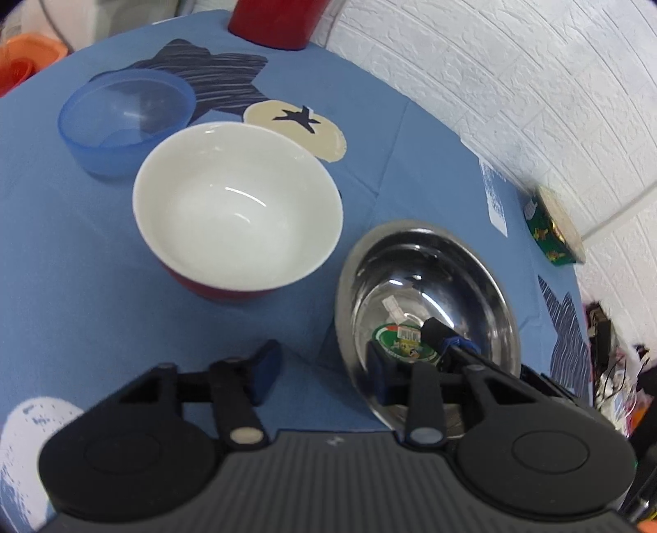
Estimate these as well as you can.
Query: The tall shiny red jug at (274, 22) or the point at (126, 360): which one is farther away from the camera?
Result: the tall shiny red jug at (274, 22)
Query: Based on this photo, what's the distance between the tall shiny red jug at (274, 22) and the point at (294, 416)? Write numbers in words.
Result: forty-seven centimetres
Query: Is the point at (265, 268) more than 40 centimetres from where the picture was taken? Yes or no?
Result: no
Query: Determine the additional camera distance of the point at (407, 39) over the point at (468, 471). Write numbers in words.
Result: thirty-three centimetres
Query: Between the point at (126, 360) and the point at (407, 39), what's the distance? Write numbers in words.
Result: fifty-four centimetres
